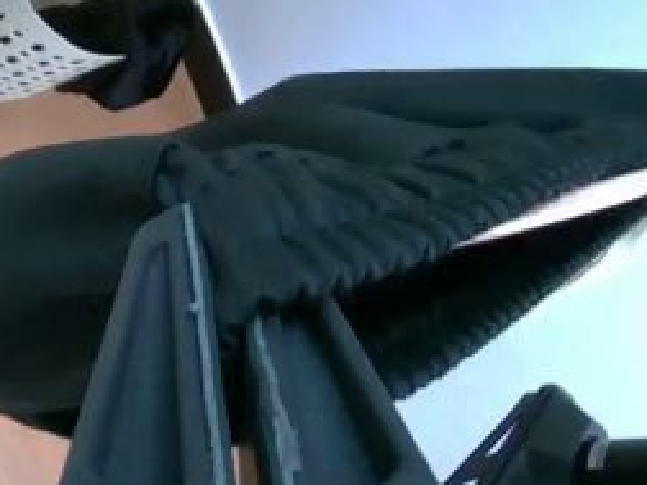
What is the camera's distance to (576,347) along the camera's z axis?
1.708 m

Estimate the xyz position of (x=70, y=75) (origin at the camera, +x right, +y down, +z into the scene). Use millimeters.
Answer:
(-394, -260, 1259)

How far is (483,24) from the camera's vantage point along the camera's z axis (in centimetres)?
161.4

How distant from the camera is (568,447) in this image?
649 millimetres

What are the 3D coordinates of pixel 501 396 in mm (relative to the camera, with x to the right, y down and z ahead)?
(348, 316, 1797)

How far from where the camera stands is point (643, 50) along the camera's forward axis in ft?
4.957

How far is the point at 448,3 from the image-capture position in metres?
1.627

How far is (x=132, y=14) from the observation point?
4.286 ft

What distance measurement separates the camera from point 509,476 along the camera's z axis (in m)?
0.601

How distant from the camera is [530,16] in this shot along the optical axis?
157.6 cm

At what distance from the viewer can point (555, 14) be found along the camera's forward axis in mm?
1556
